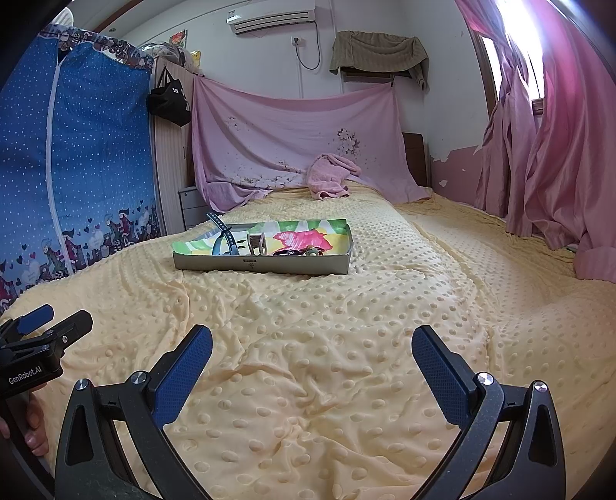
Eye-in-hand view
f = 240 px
Input: What distance is the spot at pixel (405, 129) from the camera at? Use a full sentence.
Output: Along the camera's viewing axis, the spot at pixel (405, 129) is 1.65 m out.
Input: The spot at pixel (231, 289) is how far from the camera? Use a full sentence.
Output: The distance between the camera and the spot at pixel (231, 289) comes out to 0.33 m.
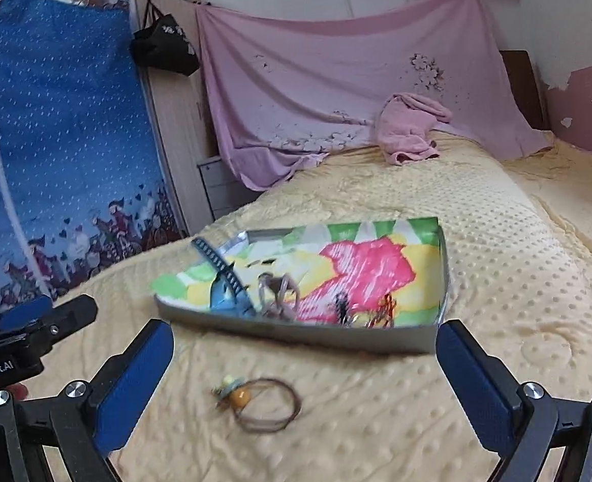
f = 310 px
Input: What distance is the bead at (266, 401) from the camera at? Use a full sentence.
Output: Along the camera's viewing axis, the bead at (266, 401) is 0.23 m out.
Input: The spot at pixel (219, 26) is how far from the camera? Use a full sentence.
Output: The distance between the camera and the spot at pixel (219, 26) comes out to 1.58 m.
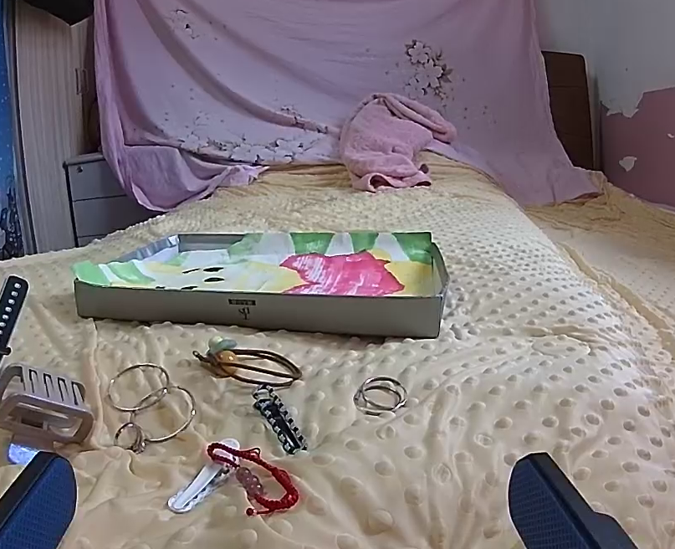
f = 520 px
Input: What distance is the shallow tray at (259, 315) from the camera at? Use a full sentence.
Output: Along the camera's viewing axis, the shallow tray at (259, 315) is 0.43 m out.
Input: The spot at pixel (194, 69) is how far from the camera? Use a full sentence.
Output: The distance between the camera and the spot at pixel (194, 69) comes out to 1.69 m.
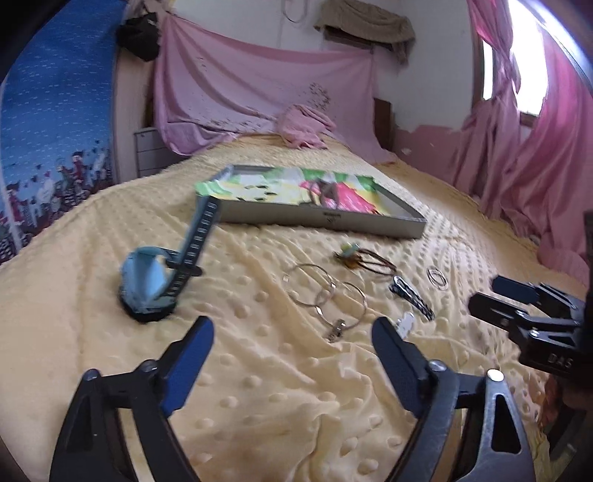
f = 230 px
Input: What distance is the bead at (365, 259) from the camera at? Use a full sentence.
Output: Along the camera's viewing axis, the bead at (365, 259) is 0.25 m out.
Input: The blue watch at (152, 285) is how far from the camera? Use a full sentence.
Output: The distance between the camera and the blue watch at (152, 285) comes out to 0.16 m.
